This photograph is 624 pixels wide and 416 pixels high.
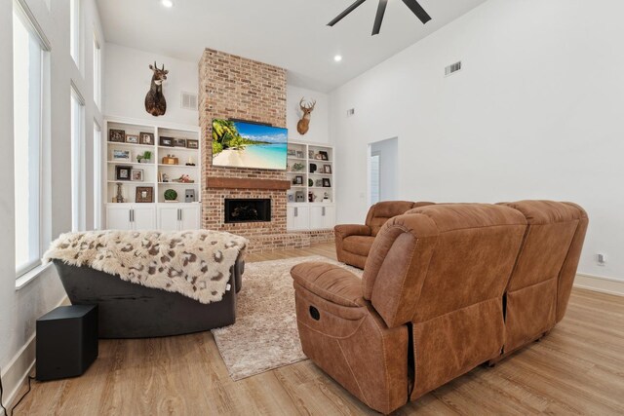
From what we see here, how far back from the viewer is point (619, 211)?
311 cm

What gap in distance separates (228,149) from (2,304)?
4.60 metres

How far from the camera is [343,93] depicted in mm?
7332

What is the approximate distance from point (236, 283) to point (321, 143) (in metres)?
5.41

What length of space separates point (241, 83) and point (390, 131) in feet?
10.6

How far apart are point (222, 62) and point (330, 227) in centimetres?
437

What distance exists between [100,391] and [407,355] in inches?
63.7

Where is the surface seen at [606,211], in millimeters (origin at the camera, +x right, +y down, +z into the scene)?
(3269, 43, 3197)

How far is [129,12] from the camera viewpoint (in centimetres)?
449

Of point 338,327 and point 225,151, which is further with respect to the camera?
point 225,151

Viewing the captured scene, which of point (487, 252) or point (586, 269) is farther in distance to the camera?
point (586, 269)

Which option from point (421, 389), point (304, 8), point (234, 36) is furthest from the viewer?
point (234, 36)

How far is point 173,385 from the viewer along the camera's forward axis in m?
1.62

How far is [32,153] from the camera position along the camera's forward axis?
7.06ft

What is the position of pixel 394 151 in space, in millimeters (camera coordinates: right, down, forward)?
(2432, -1669, 8516)

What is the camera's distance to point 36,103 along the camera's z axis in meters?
2.20

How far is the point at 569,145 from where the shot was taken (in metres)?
3.46

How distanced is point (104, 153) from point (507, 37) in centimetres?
664

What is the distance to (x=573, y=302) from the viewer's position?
2.94 metres

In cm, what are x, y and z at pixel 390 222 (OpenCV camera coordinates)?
(32, 6, 119)

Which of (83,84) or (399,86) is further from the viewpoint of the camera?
(399,86)

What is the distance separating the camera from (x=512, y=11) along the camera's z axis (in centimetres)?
396

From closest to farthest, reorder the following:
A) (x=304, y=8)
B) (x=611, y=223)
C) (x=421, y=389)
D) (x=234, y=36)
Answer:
(x=421, y=389), (x=611, y=223), (x=304, y=8), (x=234, y=36)
